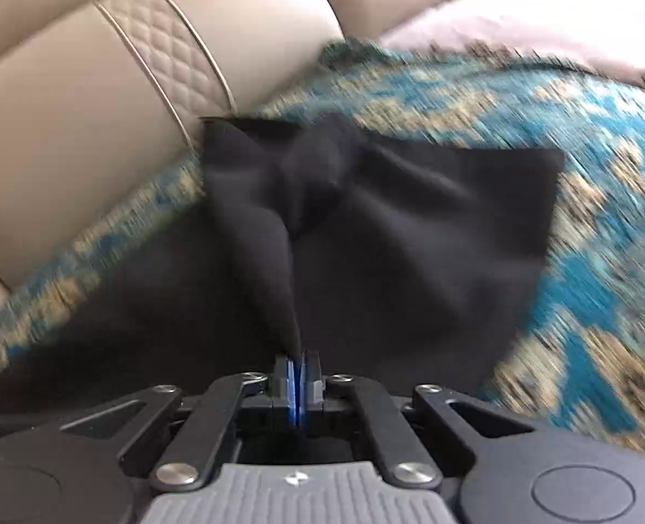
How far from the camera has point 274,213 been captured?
0.204 meters

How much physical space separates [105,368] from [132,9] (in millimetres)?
463

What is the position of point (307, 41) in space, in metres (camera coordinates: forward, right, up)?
(0.567, -0.020, 0.344)

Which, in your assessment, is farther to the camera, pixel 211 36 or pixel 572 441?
pixel 211 36

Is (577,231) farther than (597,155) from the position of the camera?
No

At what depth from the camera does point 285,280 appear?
0.176 meters

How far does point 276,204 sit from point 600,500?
0.632 feet

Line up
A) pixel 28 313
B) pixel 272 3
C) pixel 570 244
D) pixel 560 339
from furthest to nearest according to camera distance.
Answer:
pixel 272 3 → pixel 28 313 → pixel 570 244 → pixel 560 339

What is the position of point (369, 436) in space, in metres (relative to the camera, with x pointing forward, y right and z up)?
(0.068, 0.009, -0.031)

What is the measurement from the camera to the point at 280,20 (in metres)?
0.533

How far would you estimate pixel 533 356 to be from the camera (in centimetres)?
16.1

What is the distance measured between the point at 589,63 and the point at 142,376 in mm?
588

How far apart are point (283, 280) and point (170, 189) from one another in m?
0.245

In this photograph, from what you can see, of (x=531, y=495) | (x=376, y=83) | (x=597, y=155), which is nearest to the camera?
(x=531, y=495)

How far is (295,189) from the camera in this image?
216mm

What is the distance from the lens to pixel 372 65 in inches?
19.30

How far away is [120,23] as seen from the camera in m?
0.400

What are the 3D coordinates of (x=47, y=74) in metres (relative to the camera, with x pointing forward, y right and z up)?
(0.361, -0.323, 0.223)

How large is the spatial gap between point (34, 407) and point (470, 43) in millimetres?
673

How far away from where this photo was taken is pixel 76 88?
38.3 centimetres

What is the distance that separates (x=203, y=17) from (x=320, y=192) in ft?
1.349

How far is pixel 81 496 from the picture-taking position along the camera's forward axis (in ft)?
0.144

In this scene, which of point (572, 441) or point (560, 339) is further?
point (560, 339)
